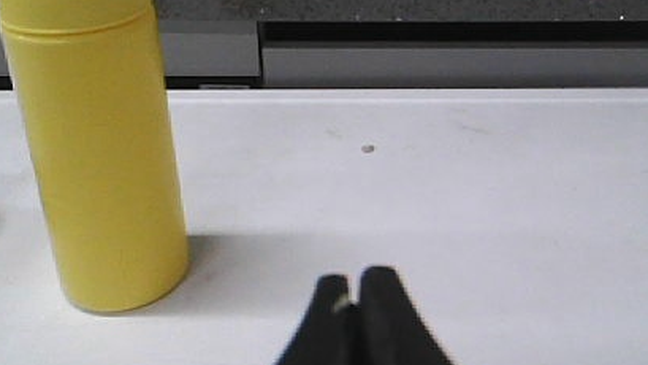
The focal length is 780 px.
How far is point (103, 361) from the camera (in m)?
0.347
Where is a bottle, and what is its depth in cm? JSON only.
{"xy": [78, 19], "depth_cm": 30.3}
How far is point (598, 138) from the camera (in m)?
0.519
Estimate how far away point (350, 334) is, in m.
0.091
